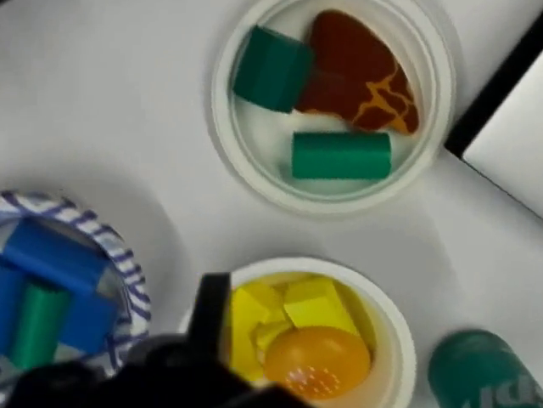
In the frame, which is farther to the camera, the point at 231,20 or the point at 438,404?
the point at 438,404

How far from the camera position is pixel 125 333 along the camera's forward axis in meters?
0.420

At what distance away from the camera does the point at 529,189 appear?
39.0 centimetres

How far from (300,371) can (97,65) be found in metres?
0.233

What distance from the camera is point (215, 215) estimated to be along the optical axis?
0.423 m

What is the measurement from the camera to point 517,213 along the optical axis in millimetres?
430

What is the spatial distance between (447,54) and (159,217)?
0.215 meters

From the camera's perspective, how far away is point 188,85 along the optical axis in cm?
39.7

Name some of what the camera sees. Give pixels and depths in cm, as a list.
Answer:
- green block (39,326): 40.4 cm
- white plate (335,203): 41.6 cm
- cylinder (340,155): 39.4 cm
- white bowl (400,342): 38.8 cm
- blue-and-white patterned bowl (133,279): 39.6 cm

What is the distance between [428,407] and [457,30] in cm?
27.6

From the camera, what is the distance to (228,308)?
14.3 cm

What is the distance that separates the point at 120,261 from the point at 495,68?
0.270m

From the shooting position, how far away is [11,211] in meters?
0.377

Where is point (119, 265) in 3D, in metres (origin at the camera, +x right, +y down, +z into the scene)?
(-0.096, 0.039, 0.391)

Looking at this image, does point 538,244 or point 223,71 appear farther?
point 538,244

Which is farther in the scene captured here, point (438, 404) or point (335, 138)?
point (438, 404)

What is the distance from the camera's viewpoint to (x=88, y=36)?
15.25 inches

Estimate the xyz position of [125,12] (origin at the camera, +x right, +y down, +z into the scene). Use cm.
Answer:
(-8.9, -11.6, 38.4)
